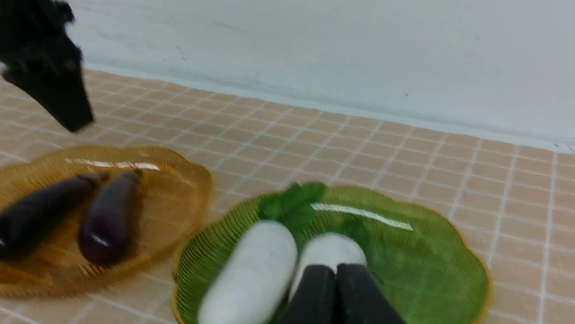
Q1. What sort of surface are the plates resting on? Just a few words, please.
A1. A tan surface with pale stripes

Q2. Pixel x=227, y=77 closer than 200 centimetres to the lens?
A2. yes

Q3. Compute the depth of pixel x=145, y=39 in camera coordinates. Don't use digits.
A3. ninety-five centimetres

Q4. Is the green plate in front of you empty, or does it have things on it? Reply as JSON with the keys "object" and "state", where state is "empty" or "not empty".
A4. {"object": "green plate", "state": "not empty"}

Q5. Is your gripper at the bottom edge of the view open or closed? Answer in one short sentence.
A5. My gripper looks closed or nearly closed, with its dark fingertips close together.

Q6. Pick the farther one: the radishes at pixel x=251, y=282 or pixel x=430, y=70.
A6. pixel x=430, y=70

